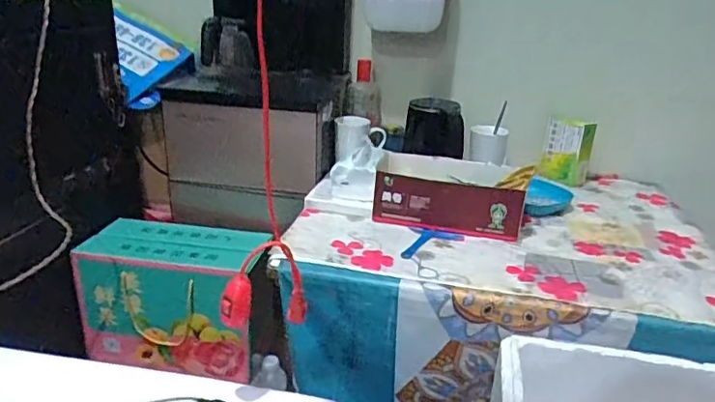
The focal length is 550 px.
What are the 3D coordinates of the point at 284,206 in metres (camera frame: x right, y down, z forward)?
(-0.133, 0.010, 1.010)

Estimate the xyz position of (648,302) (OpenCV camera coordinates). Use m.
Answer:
(0.400, 0.140, 0.758)

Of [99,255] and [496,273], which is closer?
[496,273]

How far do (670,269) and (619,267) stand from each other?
0.08 metres

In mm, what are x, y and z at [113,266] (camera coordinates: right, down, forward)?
(-421, 113, 953)

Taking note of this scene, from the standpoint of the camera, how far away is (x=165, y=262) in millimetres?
944

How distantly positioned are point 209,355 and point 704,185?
112.7cm

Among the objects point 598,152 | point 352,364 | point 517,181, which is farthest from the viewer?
point 598,152

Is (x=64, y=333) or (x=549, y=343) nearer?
(x=549, y=343)

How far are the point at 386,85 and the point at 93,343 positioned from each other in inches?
31.44

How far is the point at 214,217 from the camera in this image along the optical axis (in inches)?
45.48

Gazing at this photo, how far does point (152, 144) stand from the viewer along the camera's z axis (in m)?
1.08

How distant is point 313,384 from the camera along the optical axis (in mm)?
879

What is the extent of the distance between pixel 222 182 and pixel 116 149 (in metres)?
0.21

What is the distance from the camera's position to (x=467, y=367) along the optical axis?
0.83m

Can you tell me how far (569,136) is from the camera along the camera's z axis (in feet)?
3.93

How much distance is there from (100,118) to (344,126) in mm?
459

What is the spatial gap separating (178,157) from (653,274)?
0.86m

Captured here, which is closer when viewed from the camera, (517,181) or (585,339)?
(585,339)

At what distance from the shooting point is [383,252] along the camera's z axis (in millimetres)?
861

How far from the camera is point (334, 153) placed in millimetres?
1116

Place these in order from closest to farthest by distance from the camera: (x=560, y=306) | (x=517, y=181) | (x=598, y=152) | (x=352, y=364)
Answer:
(x=560, y=306)
(x=352, y=364)
(x=517, y=181)
(x=598, y=152)

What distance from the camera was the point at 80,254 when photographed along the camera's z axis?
3.134 ft
